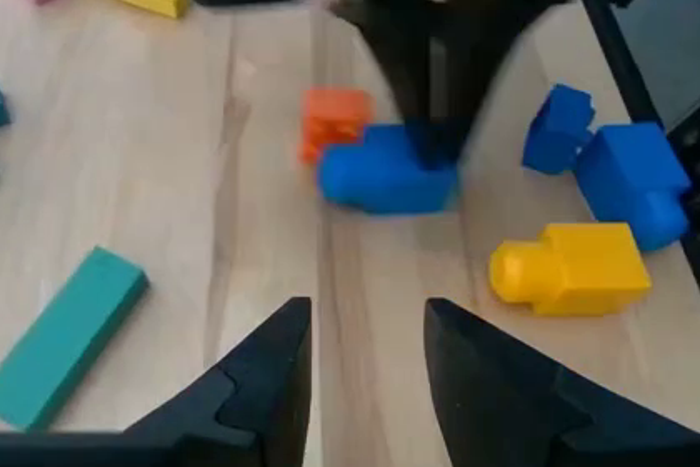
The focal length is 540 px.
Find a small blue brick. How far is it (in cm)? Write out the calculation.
Pixel: (389, 172)
Edges: (317, 169), (455, 169)
Apparent size = 455 - 317 = 138 px
Actual size: about 6.2 cm
Depth = focal length * actual size / apparent size = 540 * 6.2 / 138 = 24.3 cm
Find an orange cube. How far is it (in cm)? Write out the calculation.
Pixel: (334, 117)
Edges: (300, 124), (363, 127)
Apparent size = sqrt((363 - 300)^2 + (127 - 124)^2) = 63 px
Actual size: about 3.0 cm
Depth = focal length * actual size / apparent size = 540 * 3.0 / 63 = 25.7 cm
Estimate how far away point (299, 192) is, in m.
0.263
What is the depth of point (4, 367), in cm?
19.7
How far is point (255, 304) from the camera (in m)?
0.232
